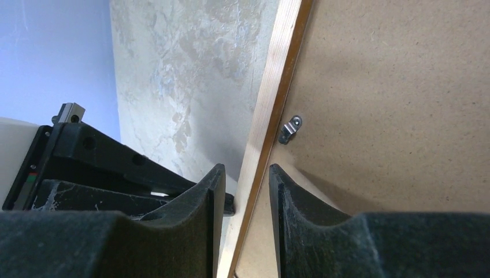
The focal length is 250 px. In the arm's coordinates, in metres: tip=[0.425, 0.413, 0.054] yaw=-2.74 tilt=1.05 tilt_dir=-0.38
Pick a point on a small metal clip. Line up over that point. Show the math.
Small metal clip: pixel (291, 127)
Spot straight below the gripper: (280, 159)
Gap right in the picture ≈ 0.009 m
Gap up in the picture ≈ 0.024 m
Picture right, in the arm's axes = (cos(yaw), sin(yaw)) = (cos(-2.74), sin(-2.74)) = (-0.920, -0.391)
Picture up, in the arm's axes = (-sin(yaw), cos(yaw)) = (0.391, -0.920)
Move = gap right × picture right + gap up × picture up = 0.009 × (-0.920, -0.391) + 0.024 × (0.391, -0.920) = (0.001, -0.026) m
New position = tip + move = (0.425, 0.413) + (0.001, -0.026) = (0.426, 0.387) m
Distance to move = √(0.001² + (-0.026)²) = 0.026 m
Lined up before moving (within 0.02 m)? 0.026 ≥ 0.02, so no
